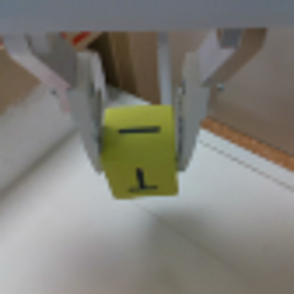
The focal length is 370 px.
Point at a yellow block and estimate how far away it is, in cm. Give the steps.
Position in the image: (138, 155)
Endpoints: (102, 153), (172, 149)
Size in the image = √((172 − 102)² + (153 − 149)²) = 70 px
Actual size ≈ 3.9 cm
Depth = focal length × actual size / size in the image = 370 × 3.9 / 70 = 20.6 cm
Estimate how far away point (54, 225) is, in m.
0.26
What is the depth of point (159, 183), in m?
0.23
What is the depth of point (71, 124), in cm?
31.5
